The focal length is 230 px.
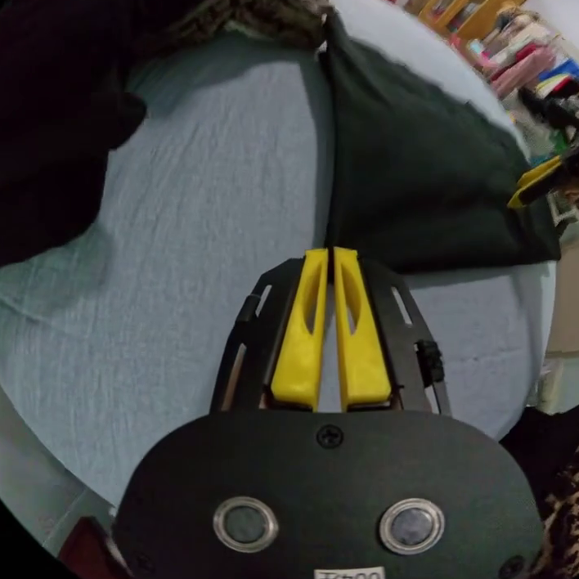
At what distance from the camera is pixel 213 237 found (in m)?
0.160

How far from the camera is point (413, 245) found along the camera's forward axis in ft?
0.637

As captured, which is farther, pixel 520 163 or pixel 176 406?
pixel 520 163

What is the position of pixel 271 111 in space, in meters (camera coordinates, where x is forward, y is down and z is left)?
(0.183, -0.171, 0.025)

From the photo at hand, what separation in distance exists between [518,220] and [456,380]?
0.313 meters

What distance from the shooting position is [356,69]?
0.210 meters

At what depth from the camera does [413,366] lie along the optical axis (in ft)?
0.215

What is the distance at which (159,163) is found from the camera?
0.510ft

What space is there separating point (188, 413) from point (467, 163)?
427 mm

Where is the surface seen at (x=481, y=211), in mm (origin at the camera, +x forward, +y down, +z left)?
(230, -101, -261)

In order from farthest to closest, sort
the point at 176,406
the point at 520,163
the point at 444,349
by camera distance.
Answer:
the point at 520,163 > the point at 444,349 > the point at 176,406

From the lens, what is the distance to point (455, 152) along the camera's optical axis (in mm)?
229

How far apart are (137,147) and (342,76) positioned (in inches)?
9.82

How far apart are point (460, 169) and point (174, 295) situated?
0.353 metres

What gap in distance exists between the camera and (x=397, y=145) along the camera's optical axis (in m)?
0.203

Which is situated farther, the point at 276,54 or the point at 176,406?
the point at 276,54

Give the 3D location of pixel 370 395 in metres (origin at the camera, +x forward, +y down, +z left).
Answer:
(0.062, 0.032, -0.023)

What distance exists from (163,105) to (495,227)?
43.3 centimetres

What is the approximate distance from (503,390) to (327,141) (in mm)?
390

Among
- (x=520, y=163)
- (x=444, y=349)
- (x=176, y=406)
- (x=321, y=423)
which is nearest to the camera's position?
(x=321, y=423)

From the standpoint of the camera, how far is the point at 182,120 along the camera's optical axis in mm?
163

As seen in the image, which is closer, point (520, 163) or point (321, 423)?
point (321, 423)

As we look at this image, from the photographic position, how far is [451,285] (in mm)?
201
